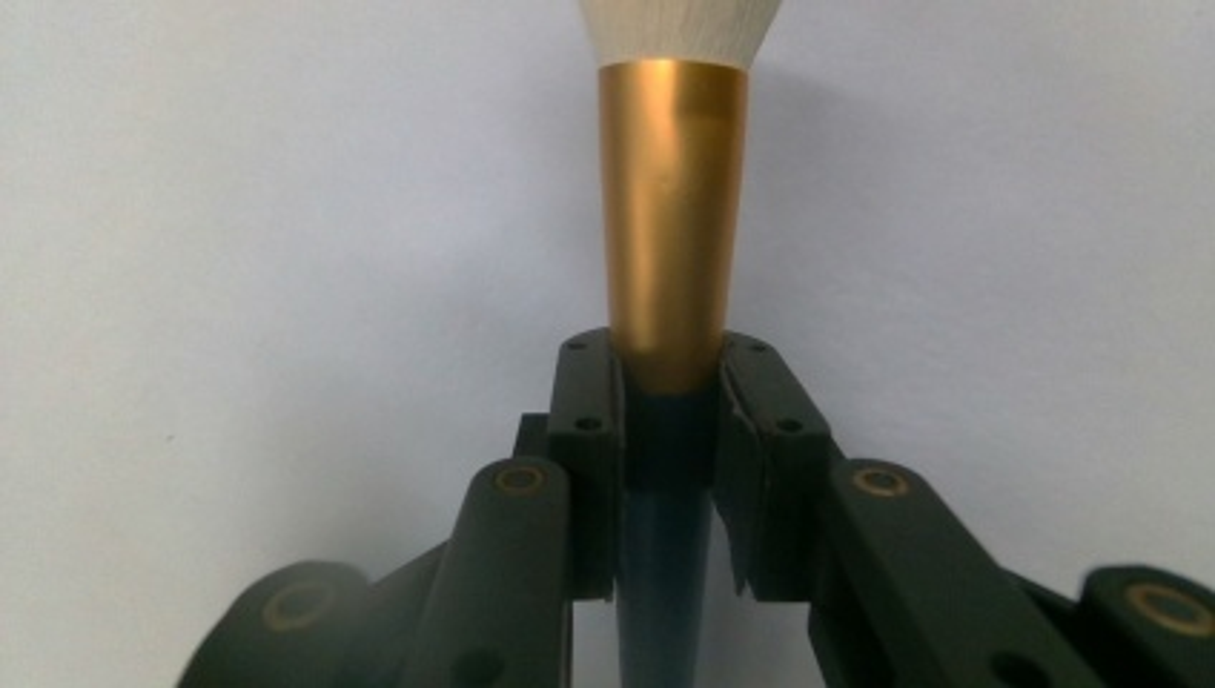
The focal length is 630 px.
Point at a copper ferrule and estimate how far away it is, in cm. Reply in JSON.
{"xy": [671, 101], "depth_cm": 7.6}
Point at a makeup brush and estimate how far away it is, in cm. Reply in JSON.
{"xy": [677, 47], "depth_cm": 7.5}
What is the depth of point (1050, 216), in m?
0.125
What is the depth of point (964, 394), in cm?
12.8
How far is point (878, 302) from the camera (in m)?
0.129
